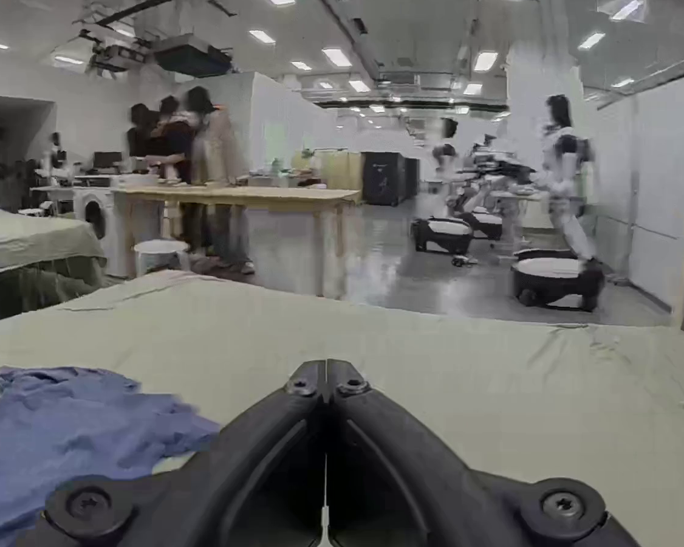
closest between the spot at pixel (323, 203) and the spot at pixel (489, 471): spot at pixel (489, 471)
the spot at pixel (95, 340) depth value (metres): 0.73
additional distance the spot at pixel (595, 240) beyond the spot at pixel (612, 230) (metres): 0.43
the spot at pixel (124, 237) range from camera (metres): 2.39
